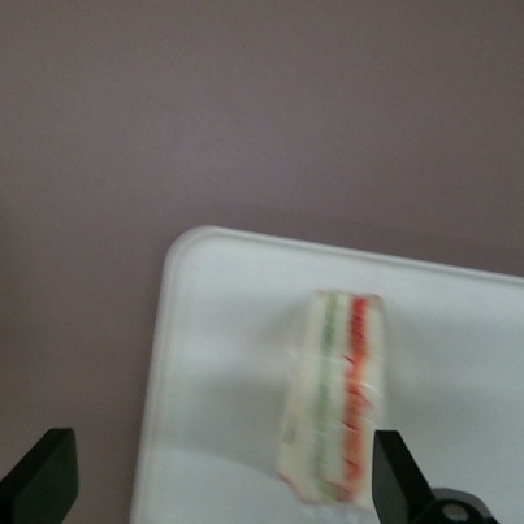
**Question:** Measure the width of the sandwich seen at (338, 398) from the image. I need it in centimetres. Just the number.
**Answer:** 6.4

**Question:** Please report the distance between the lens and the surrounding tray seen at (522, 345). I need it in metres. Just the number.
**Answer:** 0.365

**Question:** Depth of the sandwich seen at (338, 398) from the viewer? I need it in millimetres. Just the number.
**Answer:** 317

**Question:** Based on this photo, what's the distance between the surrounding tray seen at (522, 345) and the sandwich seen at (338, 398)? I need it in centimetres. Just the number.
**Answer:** 15.1

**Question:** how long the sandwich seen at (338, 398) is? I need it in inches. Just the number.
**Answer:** 5.7

